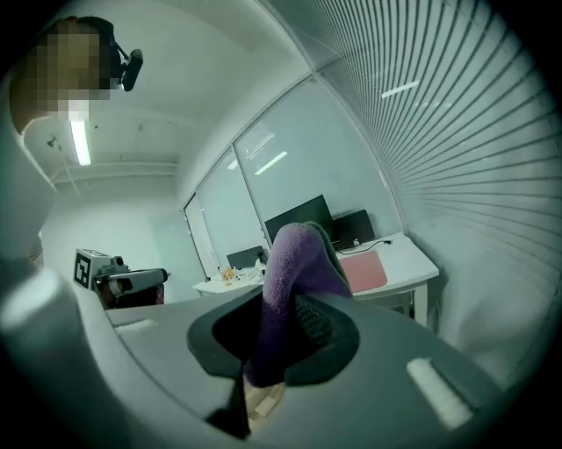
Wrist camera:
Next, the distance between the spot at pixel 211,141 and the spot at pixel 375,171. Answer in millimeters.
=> 2299
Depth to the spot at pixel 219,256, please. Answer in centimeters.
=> 226
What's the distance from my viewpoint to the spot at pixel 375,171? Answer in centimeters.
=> 88
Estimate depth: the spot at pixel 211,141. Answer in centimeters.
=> 186
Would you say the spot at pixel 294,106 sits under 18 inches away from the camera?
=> no
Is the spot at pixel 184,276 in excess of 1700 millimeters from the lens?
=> yes
